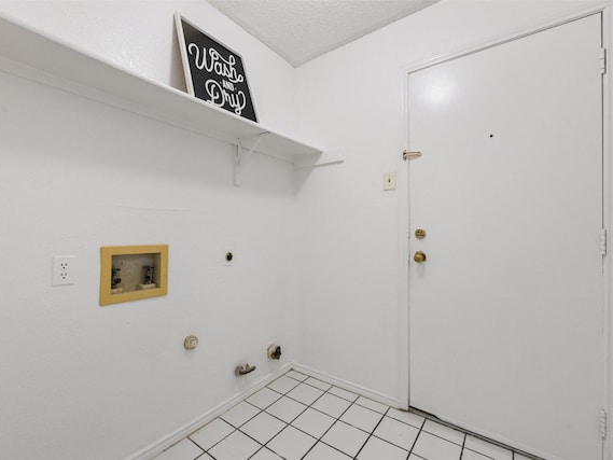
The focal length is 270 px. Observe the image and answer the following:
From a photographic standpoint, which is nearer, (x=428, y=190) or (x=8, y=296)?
(x=8, y=296)

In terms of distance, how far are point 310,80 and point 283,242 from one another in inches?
52.0

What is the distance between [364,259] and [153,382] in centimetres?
141

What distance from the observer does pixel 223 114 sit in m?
1.35

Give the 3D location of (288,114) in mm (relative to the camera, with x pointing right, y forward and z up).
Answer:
(-157, 2174, 938)

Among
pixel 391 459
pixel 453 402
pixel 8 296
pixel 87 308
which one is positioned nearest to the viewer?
pixel 8 296

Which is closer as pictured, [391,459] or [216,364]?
[391,459]

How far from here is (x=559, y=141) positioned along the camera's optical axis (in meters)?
1.31

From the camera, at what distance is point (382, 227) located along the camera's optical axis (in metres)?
1.79

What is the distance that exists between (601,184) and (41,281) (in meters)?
2.34

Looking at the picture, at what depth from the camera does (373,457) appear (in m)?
1.32

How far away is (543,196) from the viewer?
134 cm

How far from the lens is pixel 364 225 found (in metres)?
1.87

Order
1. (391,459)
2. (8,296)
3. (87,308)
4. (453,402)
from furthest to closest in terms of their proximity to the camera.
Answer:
(453,402) > (391,459) > (87,308) > (8,296)

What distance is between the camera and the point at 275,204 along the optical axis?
2.05 metres

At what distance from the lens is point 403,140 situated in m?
1.70

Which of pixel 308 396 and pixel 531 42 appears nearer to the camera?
pixel 531 42

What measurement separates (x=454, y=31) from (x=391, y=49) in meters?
0.36

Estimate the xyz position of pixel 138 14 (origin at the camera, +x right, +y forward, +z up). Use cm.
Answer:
(-81, 124, 103)

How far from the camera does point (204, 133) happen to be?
1.52 m

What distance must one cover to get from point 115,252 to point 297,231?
1.31 m

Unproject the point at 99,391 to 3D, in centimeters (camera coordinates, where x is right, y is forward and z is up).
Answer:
(-90, 112, -70)

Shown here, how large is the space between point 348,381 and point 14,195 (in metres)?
2.06
